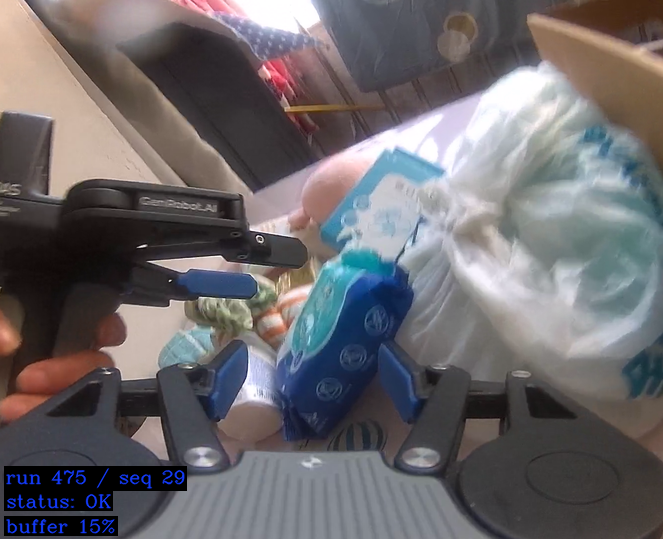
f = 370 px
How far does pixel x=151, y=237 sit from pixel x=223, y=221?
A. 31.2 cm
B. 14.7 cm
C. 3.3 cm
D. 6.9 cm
C
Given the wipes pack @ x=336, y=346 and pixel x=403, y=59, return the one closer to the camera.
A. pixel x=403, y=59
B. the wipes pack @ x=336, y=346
B
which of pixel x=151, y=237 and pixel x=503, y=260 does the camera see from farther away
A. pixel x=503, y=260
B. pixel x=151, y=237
A
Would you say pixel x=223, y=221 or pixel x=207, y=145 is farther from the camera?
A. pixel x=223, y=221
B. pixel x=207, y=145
B
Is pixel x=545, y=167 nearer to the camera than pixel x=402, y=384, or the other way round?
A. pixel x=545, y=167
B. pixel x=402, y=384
B
